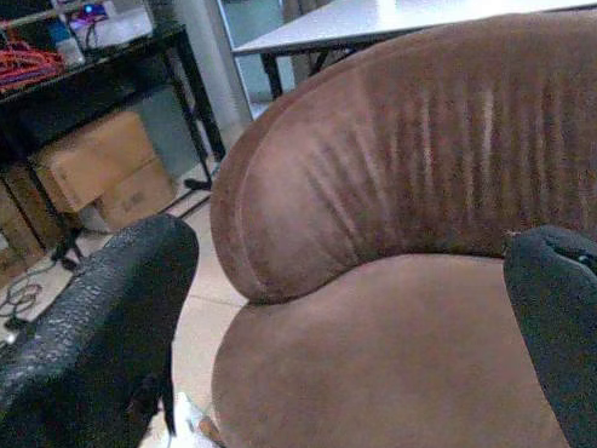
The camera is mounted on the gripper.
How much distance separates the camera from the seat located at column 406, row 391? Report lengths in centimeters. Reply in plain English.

Measured from the camera, the seat located at column 406, row 391 is 60.5 cm away.

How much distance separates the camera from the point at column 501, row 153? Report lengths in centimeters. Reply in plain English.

Measured from the camera, the point at column 501, row 153 is 74.4 cm away.

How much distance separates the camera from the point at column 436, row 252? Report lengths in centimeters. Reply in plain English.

Measured from the camera, the point at column 436, row 252 is 86.6 cm away.

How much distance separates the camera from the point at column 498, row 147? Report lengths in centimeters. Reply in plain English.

Measured from the camera, the point at column 498, row 147 is 74.5 cm away.

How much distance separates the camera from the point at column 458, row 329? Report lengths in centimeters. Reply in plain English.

Measured from the camera, the point at column 458, row 329 is 67.4 cm away.

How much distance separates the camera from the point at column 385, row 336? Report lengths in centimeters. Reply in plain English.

Measured from the camera, the point at column 385, row 336 is 69.6 cm away.

